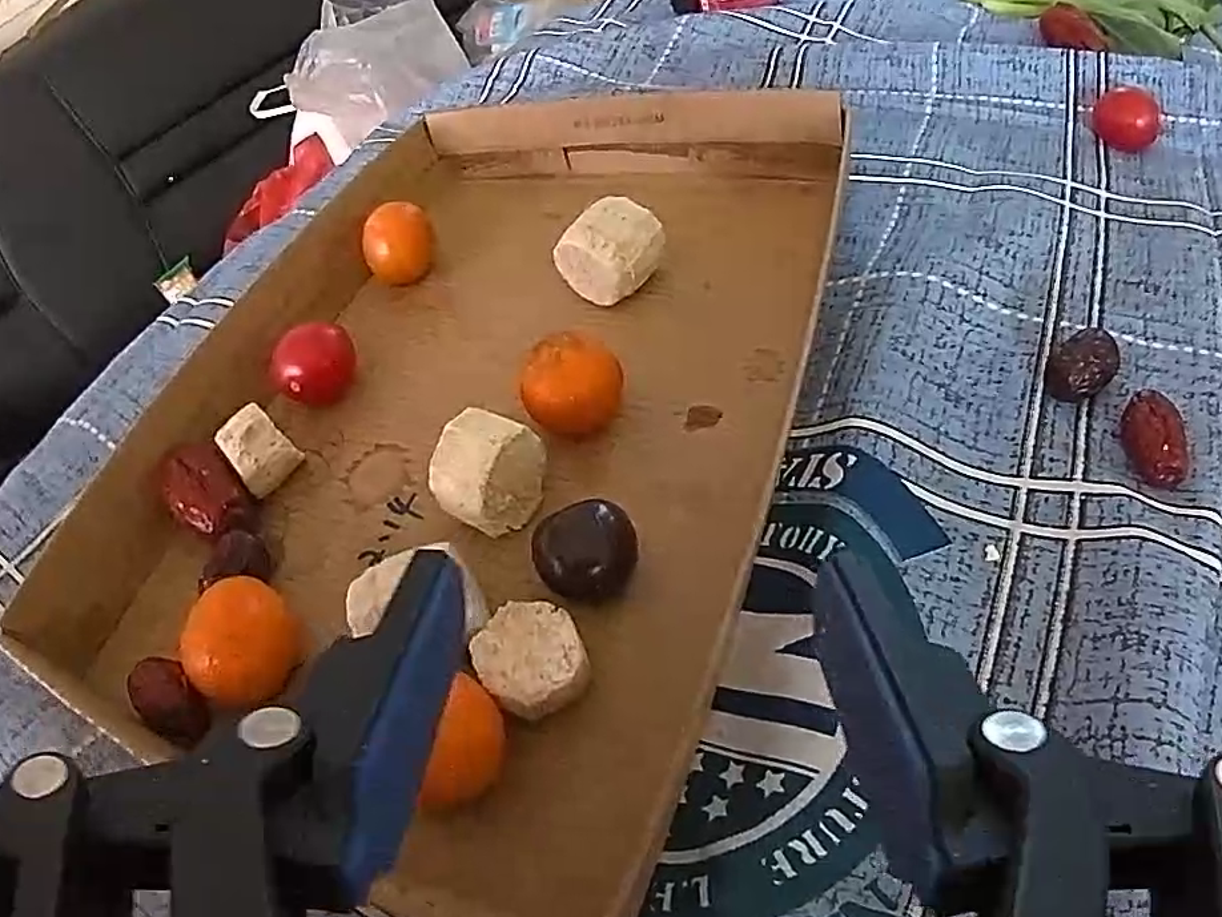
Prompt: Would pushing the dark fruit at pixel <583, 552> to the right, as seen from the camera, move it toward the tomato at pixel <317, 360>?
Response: no

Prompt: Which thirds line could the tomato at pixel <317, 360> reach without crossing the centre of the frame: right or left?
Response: left

